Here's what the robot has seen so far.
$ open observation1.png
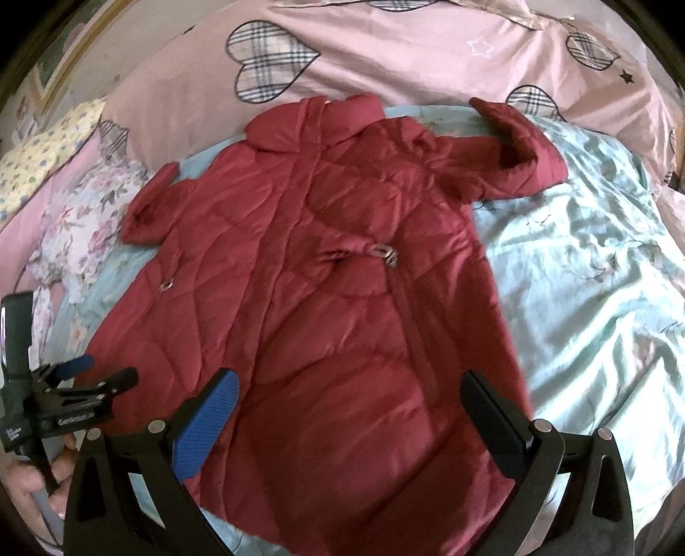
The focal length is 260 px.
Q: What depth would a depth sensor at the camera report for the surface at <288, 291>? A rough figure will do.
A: Looks like 26 centimeters.
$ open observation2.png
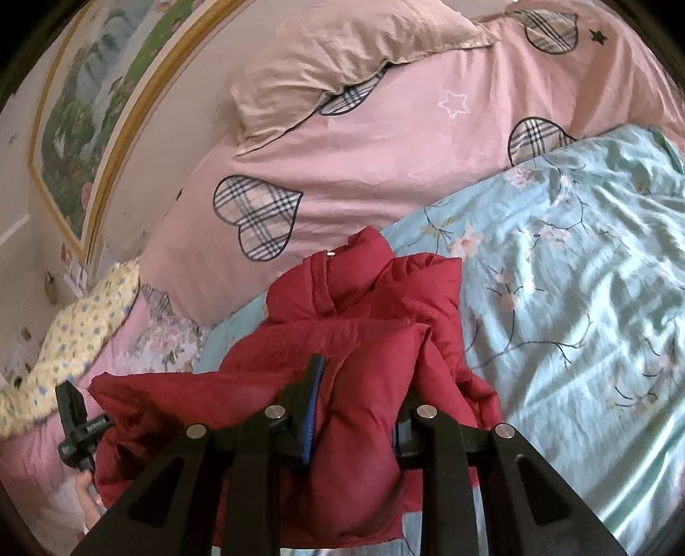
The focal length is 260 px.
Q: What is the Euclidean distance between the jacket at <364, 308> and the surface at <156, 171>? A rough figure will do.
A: They're about 91 centimeters apart.
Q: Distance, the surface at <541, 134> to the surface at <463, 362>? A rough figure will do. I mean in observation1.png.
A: About 39 centimeters.
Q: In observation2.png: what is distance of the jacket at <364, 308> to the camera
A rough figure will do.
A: It's roughly 34 centimeters from the lens.
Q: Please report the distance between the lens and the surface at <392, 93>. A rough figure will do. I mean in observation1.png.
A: 42 centimeters from the camera.
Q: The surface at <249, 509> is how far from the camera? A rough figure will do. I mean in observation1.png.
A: Close to 13 centimeters.
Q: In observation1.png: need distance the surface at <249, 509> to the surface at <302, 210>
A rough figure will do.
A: The distance is about 34 centimeters.
